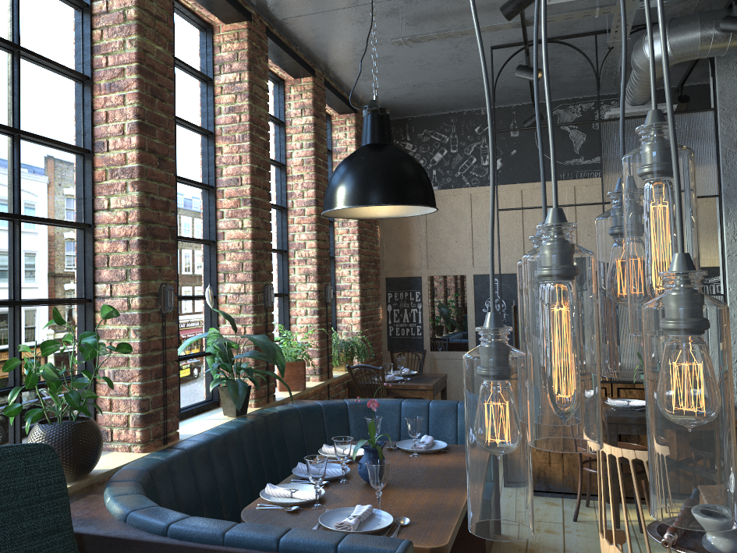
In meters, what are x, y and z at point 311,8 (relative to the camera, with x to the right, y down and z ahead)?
(-0.37, -1.71, 4.34)

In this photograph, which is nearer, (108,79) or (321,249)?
(108,79)

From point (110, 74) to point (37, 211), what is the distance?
741 mm

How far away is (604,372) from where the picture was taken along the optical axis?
960 mm

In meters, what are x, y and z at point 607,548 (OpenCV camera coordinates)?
(0.77, 0.88, 2.34)

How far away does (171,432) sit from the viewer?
319 centimetres

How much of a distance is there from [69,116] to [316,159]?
8.51 ft

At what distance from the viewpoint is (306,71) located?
5223 mm

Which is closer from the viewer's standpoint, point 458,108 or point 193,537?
point 193,537

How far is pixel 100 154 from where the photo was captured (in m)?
3.05

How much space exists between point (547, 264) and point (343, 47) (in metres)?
4.66

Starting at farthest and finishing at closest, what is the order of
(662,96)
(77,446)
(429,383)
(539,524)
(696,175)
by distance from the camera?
1. (662,96)
2. (429,383)
3. (696,175)
4. (539,524)
5. (77,446)

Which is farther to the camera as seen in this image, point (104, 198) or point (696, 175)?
point (696, 175)

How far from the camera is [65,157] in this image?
9.58ft

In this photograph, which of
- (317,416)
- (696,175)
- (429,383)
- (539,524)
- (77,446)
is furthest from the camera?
(429,383)

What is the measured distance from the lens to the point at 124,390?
2980mm

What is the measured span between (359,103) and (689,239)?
238 inches

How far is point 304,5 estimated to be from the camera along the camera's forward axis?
4285 mm

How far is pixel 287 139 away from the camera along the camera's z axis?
5.40 metres

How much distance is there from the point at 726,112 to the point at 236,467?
3922 mm

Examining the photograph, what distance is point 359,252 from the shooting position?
6518 mm

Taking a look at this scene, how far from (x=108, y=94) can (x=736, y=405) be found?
14.2 feet

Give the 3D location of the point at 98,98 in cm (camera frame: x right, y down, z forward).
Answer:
(-124, -82, 304)
